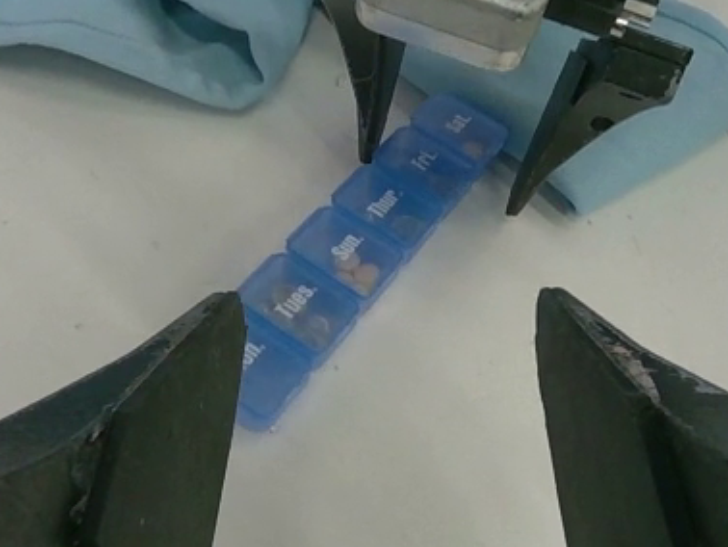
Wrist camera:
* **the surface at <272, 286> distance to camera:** 0.271 meters.
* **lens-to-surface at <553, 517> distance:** 0.258 meters.
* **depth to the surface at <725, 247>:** 0.329 meters.
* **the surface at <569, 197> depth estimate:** 0.334 meters.
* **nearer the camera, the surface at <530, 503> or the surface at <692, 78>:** The surface at <530, 503>.
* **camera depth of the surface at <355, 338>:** 0.286 meters.
